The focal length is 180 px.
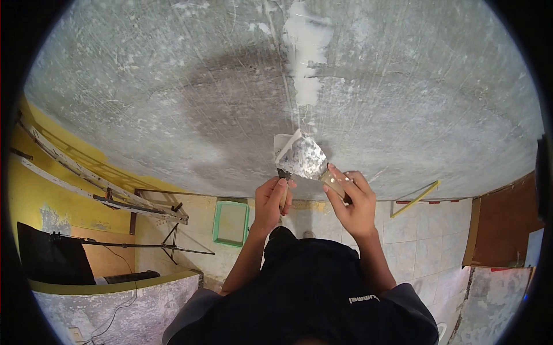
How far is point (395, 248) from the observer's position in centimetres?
126.8

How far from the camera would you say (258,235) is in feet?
1.26

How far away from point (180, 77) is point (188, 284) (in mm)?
1551

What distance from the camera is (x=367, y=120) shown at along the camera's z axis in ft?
1.19

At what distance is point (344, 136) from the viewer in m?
0.45

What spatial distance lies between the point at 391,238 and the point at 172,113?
1732 mm

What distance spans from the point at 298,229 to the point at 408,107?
133.0cm

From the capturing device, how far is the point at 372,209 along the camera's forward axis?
0.990 feet

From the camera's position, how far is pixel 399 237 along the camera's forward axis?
1.28 metres

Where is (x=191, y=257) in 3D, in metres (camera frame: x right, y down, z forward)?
(-0.897, 0.803, 1.519)

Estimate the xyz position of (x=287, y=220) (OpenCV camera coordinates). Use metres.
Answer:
(0.067, 0.351, 1.476)

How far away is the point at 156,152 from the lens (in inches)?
24.26

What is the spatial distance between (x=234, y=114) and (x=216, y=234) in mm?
1346

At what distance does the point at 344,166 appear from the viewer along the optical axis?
0.63 metres

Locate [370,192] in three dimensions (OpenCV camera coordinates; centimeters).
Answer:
(17.0, 2.5, 30.1)

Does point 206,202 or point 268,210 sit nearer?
point 268,210

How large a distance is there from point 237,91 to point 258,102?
53 mm

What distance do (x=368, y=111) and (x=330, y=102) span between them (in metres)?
0.09

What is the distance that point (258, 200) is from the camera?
0.38 meters
